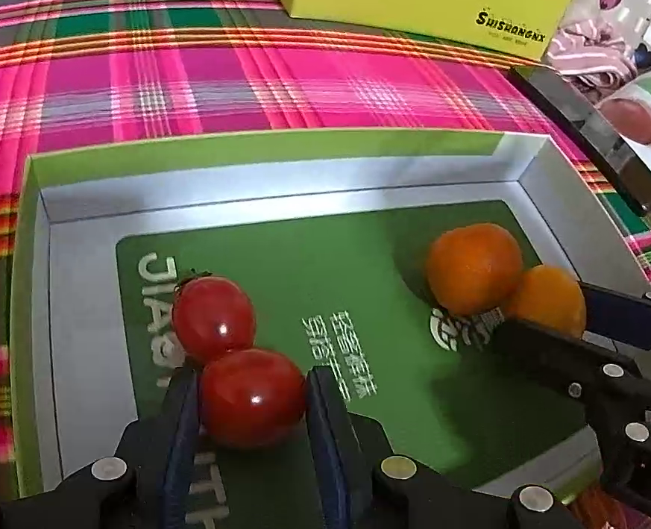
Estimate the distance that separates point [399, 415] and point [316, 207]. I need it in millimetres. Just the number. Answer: 89
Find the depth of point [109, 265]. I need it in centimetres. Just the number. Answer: 14.9
